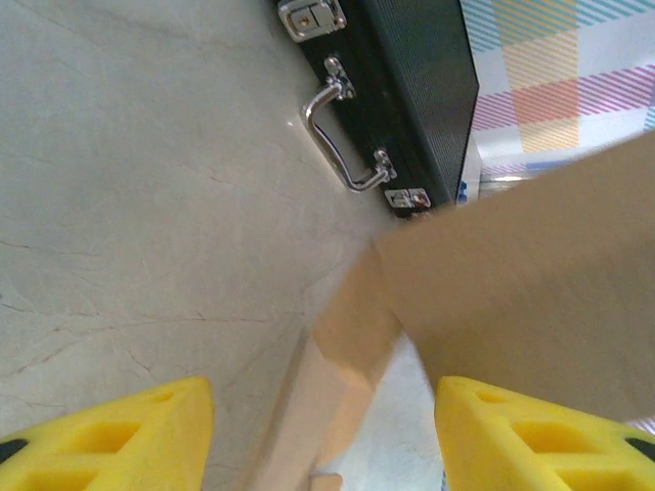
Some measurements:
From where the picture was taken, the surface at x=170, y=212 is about 20.7 centimetres away.
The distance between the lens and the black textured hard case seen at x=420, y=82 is 31.8 centimetres.
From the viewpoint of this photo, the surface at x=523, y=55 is 54.9 centimetres away.
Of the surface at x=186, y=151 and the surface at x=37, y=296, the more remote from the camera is the surface at x=186, y=151.
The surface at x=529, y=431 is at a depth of 7.1 centimetres.
